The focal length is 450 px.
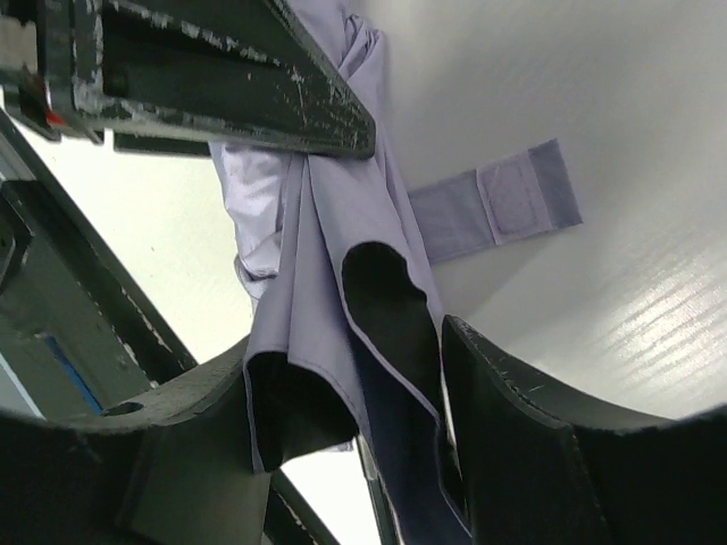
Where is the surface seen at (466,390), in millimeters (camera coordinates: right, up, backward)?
(26, -31, -111)

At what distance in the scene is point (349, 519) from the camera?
232 millimetres

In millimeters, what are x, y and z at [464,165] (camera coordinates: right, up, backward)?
(40, 41, -177)

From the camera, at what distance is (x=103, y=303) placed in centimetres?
28.8

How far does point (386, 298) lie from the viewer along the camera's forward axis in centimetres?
12.8

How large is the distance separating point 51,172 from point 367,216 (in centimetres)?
26.6

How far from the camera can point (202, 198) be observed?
0.24 m

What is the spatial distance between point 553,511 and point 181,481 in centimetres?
5.5

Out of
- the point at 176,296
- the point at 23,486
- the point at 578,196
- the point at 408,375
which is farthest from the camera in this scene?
the point at 176,296

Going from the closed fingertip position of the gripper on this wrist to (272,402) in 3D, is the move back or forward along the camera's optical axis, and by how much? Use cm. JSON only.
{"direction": "back", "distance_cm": 3.3}

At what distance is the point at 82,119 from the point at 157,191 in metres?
0.15

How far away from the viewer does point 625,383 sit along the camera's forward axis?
0.17m

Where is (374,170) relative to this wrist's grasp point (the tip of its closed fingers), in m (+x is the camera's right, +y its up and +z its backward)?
(0.005, 0.050, -0.006)

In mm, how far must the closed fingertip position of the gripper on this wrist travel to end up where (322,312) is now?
37

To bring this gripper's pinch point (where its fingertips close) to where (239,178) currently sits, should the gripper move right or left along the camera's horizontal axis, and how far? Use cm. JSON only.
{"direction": "left", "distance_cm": 3.9}

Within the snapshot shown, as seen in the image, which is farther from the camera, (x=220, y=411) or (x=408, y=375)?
(x=408, y=375)

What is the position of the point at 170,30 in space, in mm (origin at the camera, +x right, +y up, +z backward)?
(-48, 59, -111)

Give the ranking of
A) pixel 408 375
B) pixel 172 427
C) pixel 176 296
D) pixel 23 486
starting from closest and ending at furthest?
pixel 23 486
pixel 172 427
pixel 408 375
pixel 176 296

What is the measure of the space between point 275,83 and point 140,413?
96 millimetres

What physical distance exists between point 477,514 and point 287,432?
5.2 centimetres

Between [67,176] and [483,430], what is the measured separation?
29.8 cm

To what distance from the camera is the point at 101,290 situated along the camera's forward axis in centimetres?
28.9

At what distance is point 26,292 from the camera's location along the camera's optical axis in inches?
12.50

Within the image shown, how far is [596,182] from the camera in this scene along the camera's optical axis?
0.16 m

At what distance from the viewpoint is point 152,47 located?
0.361ft
